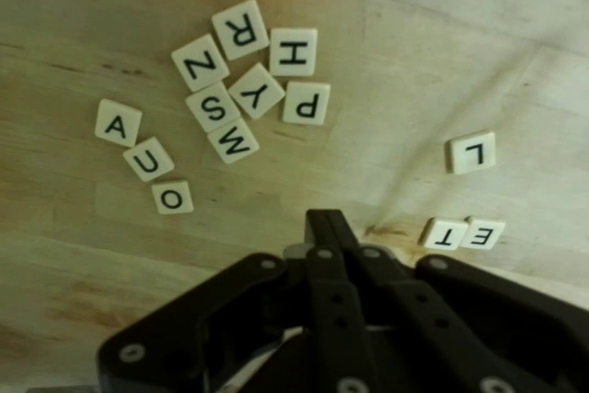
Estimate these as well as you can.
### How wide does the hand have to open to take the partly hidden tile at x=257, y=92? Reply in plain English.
19mm or so.

